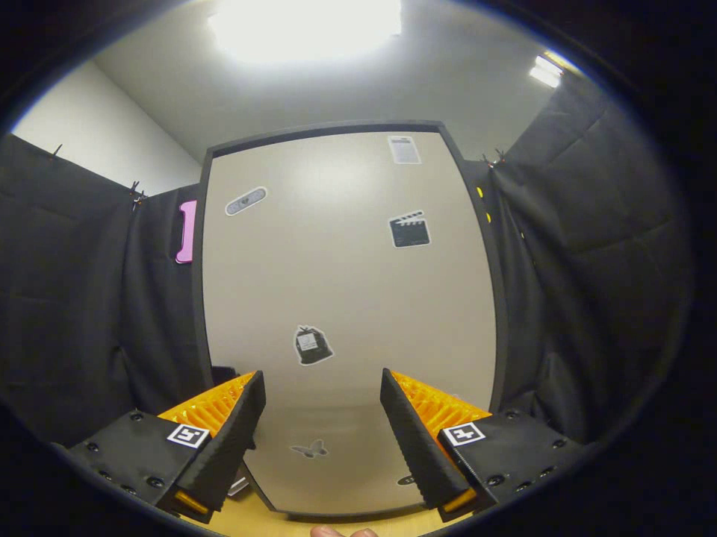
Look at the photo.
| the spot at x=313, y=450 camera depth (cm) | 21.7 |
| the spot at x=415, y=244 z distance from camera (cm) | 27.2 |
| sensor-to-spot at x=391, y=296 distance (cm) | 26.0 |
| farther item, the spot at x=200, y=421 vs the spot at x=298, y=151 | spot at x=298, y=151 |
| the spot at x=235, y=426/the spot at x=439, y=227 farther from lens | spot at x=439, y=227 |
